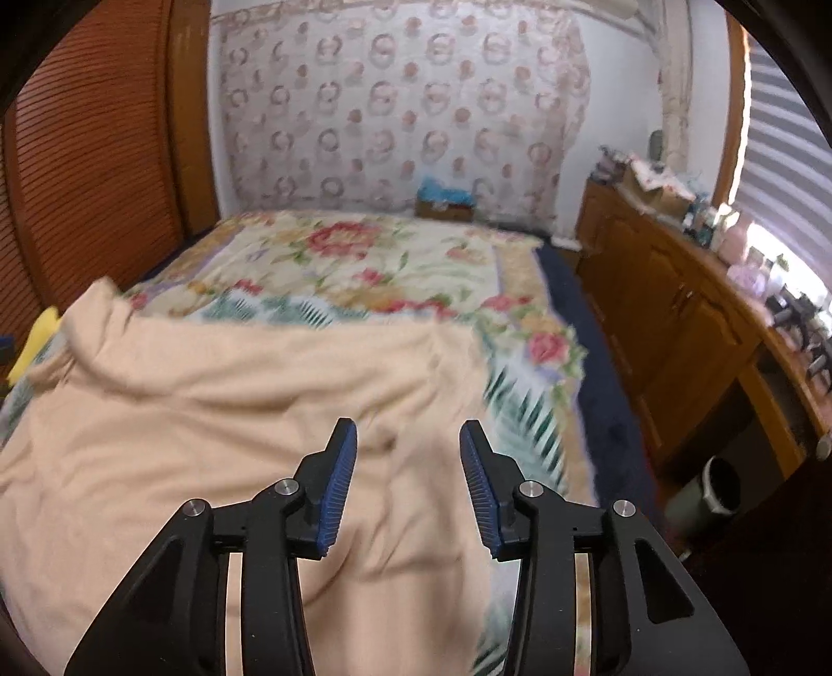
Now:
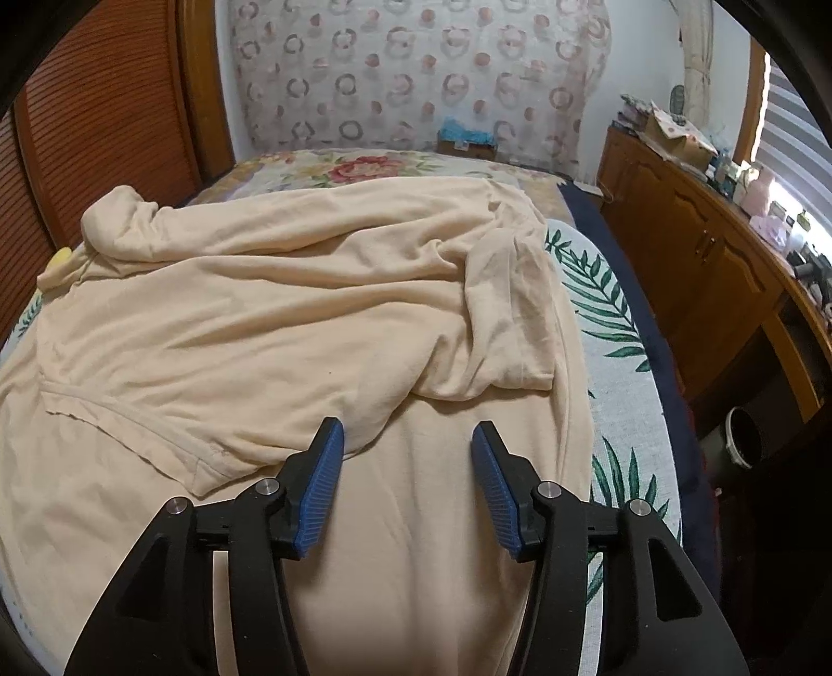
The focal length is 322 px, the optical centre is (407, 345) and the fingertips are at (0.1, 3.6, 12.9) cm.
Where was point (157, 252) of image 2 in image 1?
[133, 385]
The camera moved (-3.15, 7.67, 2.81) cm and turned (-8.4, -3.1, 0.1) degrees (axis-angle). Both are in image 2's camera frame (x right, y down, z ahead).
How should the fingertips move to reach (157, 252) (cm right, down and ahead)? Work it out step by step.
In image 1: (133, 385)
Lens distortion: too large to triangulate
Estimated depth ≈ 18.6 cm
Right of the camera ≈ -19.4 cm
Down from the camera ≈ -7.2 cm
Offset = (right, down, depth) - fingertips = (-19.4, -7.2, 18.6) - (0.1, 3.6, 12.9) = (-19.5, -10.8, 5.7) cm
If I closed now, would that point be between the fingertips? no
